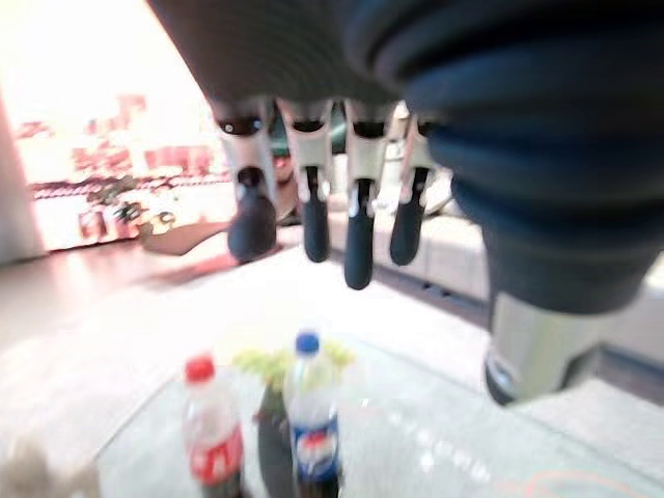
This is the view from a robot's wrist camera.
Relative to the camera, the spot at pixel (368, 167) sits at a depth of 151 millimeters.
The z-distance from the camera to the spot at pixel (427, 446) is 499 millimeters.
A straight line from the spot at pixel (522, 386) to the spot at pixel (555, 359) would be 14 millimeters long.
